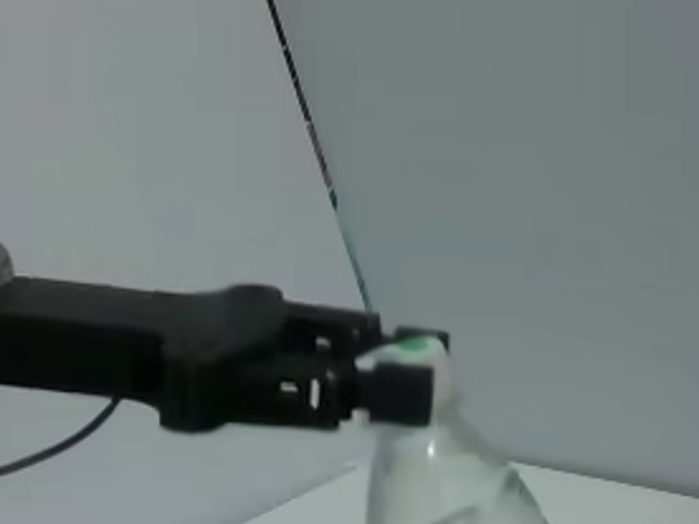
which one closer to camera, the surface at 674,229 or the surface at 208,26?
Checking the surface at 674,229 against the surface at 208,26, the one with less depth is the surface at 674,229.
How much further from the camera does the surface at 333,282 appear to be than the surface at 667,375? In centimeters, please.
The depth of the surface at 333,282 minus the depth of the surface at 667,375 comes out to 22.7 cm.
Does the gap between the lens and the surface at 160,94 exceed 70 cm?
Yes.
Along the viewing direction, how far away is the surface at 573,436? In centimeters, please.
The z-distance from the camera to the surface at 573,436 is 87.3 cm.
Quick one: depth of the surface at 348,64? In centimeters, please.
The z-distance from the camera to the surface at 348,64 is 93.0 cm.
